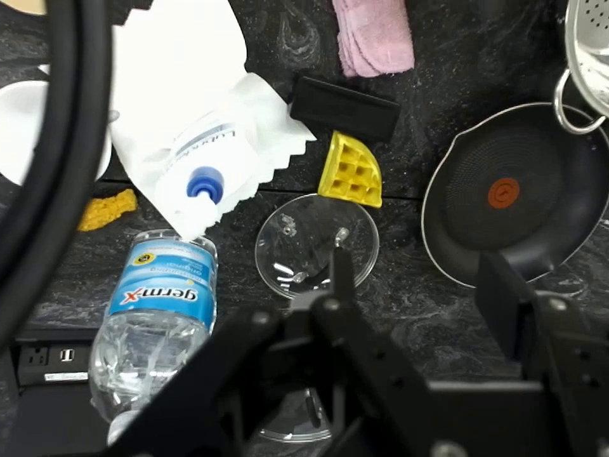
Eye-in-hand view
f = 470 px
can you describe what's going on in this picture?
it's a view down onto a dark, marbled surface with a mix of household things on it, including a frying pan, a couple of bottles, a clear round dish and a folded cloth. there's also a yellow waffle-like piece near the middle and some white paper towel. black gripper parts fill much of the bottom edge, and a thick black cable runs down the left side.

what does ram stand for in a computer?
random access memory

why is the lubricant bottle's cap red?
it isn't red, the cap on that bottle is blue.

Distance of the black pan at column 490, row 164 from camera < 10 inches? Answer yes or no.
No.

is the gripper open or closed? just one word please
open

